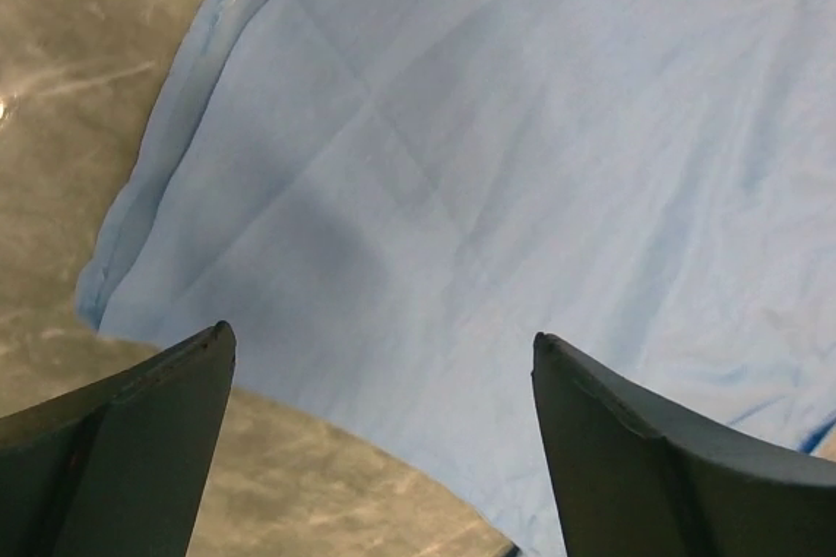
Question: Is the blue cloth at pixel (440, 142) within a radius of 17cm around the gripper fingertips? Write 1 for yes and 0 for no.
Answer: 1

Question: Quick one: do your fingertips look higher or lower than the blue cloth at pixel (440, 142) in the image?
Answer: lower

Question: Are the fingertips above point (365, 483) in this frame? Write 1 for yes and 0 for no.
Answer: 1

